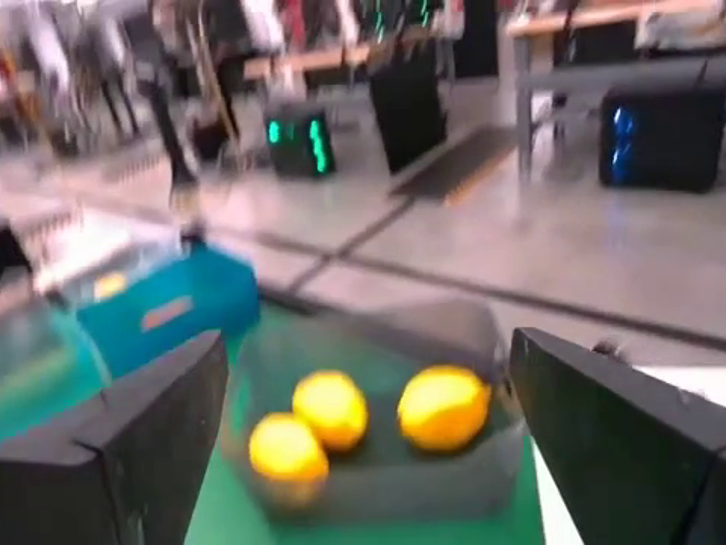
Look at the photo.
viewer distance to the grey basket @ (362, 453)	1.3 feet.
the surface at (297, 306) camera range	2.0 feet.
farther from camera (the surface at (412, 176) vs the surface at (670, 82))	The surface at (412, 176).
